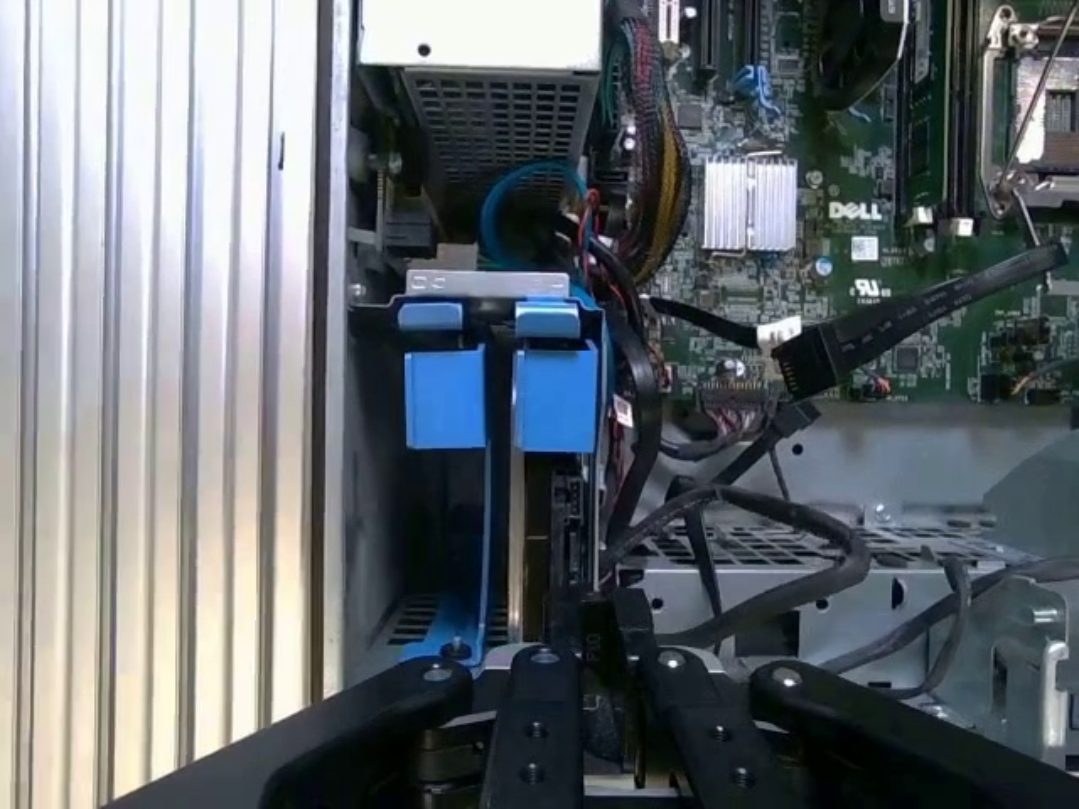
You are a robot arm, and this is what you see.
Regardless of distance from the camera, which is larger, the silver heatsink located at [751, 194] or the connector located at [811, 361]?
The silver heatsink.
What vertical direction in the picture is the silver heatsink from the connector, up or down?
Up.
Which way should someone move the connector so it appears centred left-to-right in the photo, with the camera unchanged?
Left.
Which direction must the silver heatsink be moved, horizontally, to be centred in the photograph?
Left.
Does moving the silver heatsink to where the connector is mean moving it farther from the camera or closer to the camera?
Closer.
